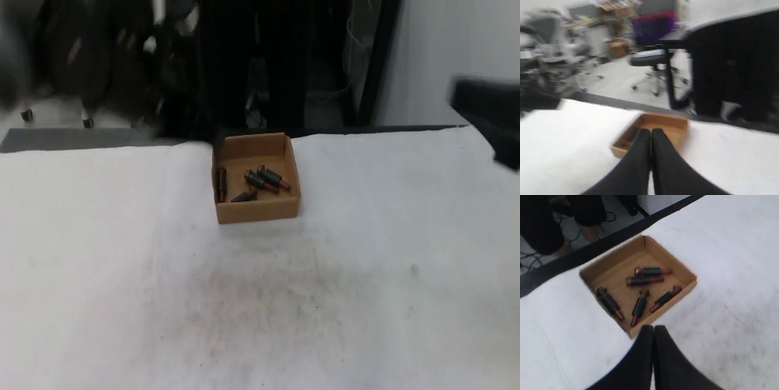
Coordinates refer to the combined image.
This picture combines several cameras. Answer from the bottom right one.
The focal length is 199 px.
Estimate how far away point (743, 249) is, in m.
0.425
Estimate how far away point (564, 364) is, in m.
0.314
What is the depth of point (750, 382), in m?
0.304
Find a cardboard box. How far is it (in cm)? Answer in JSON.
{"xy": [617, 268], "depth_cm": 39.6}
